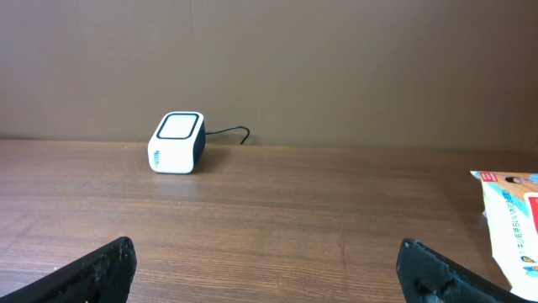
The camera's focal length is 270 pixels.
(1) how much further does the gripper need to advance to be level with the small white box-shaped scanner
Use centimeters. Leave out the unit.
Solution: 38.8
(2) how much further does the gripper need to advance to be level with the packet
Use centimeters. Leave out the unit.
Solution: 23.9
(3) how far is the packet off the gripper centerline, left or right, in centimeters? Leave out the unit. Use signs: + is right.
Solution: 32.5
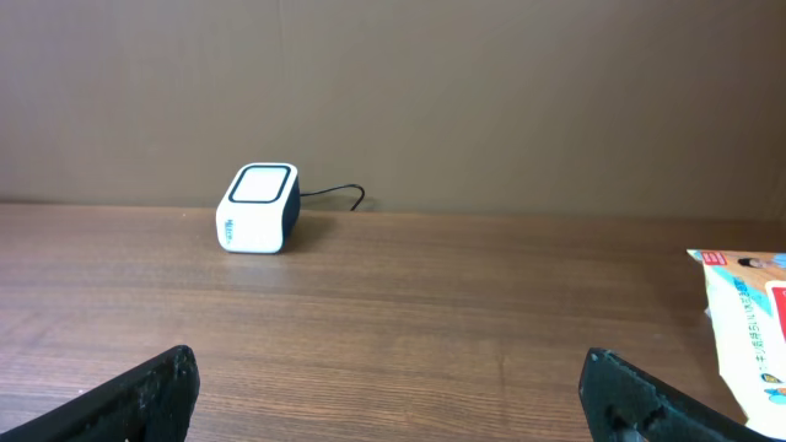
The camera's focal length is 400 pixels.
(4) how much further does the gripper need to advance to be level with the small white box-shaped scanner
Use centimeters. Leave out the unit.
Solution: 38.8
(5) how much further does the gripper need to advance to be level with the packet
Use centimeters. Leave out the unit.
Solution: 24.0
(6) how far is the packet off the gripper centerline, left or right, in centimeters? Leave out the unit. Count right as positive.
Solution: 32.4
